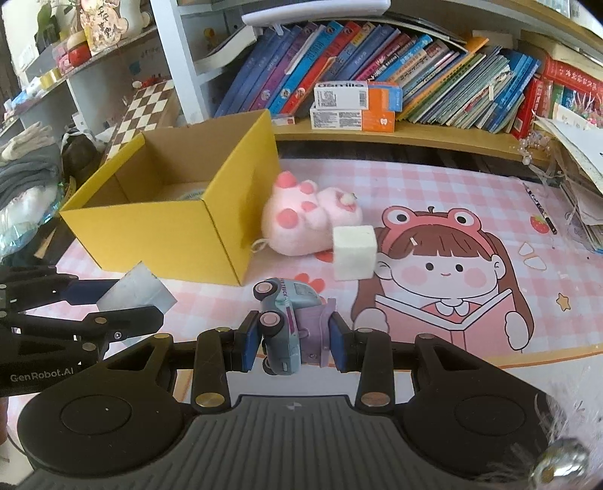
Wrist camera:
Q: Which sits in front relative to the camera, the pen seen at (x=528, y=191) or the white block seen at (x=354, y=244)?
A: the white block
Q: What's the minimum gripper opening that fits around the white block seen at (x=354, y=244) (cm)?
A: approximately 4.1 centimeters
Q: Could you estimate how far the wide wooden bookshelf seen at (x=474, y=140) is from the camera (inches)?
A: approximately 15.8 inches
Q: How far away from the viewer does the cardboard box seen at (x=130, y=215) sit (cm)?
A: approximately 24.7 centimeters
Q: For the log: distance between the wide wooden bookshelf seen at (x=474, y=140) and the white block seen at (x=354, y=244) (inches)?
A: approximately 14.3 inches
